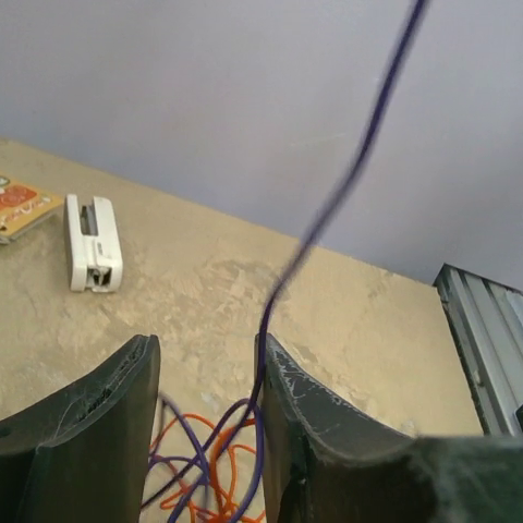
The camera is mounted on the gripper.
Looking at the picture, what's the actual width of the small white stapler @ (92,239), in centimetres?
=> 3.9
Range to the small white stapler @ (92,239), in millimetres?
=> 362
